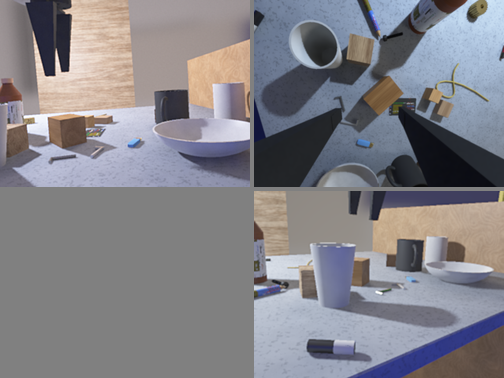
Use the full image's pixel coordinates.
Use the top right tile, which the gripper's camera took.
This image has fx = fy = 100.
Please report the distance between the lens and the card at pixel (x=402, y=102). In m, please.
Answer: about 0.317 meters
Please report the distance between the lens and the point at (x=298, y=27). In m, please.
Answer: about 0.162 meters
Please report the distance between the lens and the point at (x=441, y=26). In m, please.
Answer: about 0.307 meters
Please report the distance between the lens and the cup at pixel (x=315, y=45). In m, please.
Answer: about 0.219 meters
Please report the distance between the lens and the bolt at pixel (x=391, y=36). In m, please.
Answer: about 0.275 meters
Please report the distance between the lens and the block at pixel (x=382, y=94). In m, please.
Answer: about 0.242 meters
